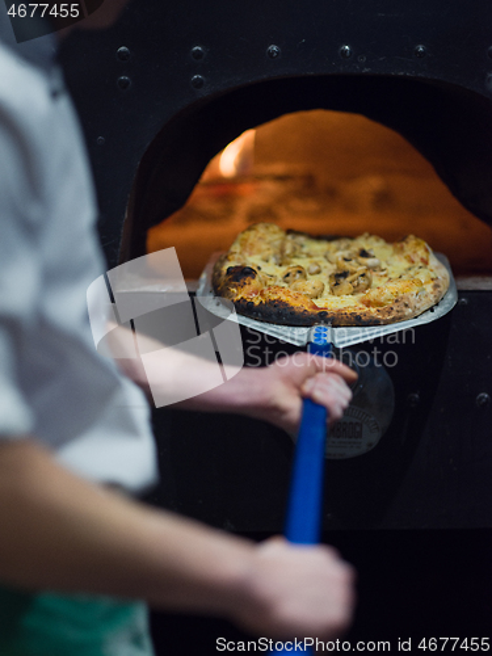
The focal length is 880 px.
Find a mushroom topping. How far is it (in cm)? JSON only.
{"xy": [350, 281], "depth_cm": 116.1}
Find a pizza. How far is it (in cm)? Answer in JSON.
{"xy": [328, 278], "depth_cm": 119.5}
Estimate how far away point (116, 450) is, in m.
0.795
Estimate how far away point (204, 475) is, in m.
1.216
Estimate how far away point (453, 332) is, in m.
1.161
